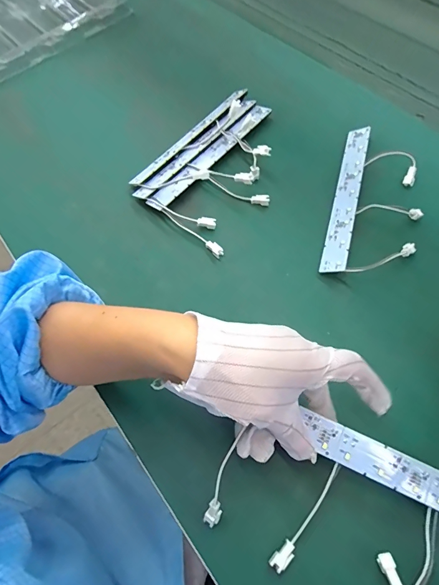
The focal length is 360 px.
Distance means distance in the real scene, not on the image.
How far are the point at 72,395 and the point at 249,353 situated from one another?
94.5 cm

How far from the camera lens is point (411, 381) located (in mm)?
301

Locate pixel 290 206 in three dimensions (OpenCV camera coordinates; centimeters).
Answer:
(7.6, -9.3, 38.6)

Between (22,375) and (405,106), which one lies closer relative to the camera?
(22,375)

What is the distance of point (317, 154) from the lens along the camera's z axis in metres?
0.413

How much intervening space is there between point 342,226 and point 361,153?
101 millimetres

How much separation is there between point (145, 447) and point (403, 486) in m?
0.190

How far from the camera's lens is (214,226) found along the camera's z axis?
0.375m

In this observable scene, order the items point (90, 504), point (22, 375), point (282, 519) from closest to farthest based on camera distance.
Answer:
1. point (22, 375)
2. point (282, 519)
3. point (90, 504)

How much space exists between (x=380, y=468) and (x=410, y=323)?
0.135 metres

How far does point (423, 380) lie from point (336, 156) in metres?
0.254

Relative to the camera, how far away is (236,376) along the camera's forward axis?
211 mm

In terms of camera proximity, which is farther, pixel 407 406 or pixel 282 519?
pixel 407 406

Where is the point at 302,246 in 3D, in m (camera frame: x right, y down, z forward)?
(0.083, -0.047, 0.360)

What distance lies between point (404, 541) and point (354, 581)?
0.139 ft

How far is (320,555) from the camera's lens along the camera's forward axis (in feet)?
0.805

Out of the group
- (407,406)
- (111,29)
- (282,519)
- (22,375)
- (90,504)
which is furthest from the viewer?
(111,29)

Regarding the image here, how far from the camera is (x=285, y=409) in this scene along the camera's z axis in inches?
9.07

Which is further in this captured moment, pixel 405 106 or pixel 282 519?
pixel 405 106

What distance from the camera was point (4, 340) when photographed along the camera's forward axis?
0.224 m

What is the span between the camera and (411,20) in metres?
0.569

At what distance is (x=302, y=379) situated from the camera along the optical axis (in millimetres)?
225

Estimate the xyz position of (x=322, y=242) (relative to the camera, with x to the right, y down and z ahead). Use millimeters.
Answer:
(102, -49, 357)
